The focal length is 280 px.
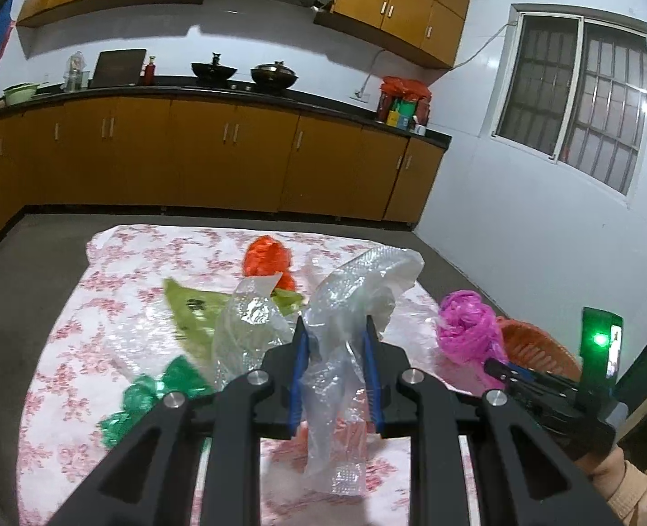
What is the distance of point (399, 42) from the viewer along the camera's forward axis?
1560 millimetres

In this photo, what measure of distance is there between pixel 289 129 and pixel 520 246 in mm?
1556

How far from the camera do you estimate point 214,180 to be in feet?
4.947

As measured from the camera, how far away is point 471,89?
1.591m

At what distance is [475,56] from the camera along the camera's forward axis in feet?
4.824

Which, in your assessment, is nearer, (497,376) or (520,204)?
(497,376)

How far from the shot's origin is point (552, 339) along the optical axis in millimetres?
423

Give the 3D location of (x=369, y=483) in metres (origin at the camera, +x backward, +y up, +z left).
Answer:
(-0.177, -0.186, -0.036)

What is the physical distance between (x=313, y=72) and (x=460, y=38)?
1.320 meters

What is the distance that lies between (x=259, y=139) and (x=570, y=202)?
5.957ft

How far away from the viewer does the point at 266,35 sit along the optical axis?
150.2 centimetres

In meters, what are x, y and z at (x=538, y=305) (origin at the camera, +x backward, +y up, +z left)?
(-1.238, -0.255, -1.237)

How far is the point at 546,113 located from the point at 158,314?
7.365 feet

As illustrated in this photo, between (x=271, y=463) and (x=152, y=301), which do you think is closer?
(x=271, y=463)

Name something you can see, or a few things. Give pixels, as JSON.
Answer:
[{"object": "clear plastic bag", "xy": [350, 305]}]

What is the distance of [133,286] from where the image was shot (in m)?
0.306

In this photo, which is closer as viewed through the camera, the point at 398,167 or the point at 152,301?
the point at 152,301

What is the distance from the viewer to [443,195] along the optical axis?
1957mm
